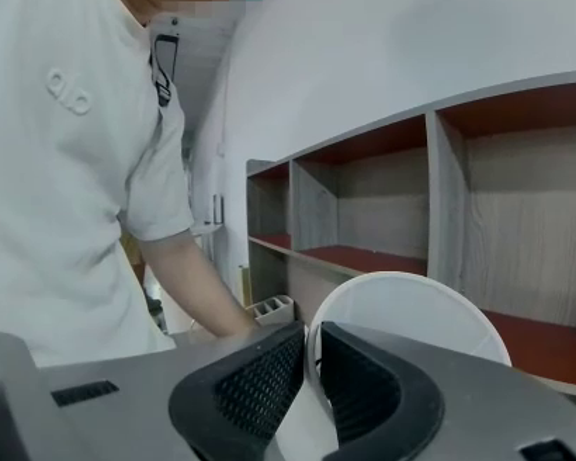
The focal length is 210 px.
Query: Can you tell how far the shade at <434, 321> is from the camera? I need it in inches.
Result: About 4.3 in.
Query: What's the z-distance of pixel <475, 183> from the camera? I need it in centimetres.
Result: I'd estimate 24.1 cm.
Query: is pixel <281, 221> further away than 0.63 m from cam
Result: Yes
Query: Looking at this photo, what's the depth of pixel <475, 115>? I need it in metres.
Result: 0.167 m or so.
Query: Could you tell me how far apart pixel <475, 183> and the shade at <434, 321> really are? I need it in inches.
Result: Just about 10.4 in.
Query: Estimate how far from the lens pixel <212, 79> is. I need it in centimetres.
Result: Depth: 236.3 cm.
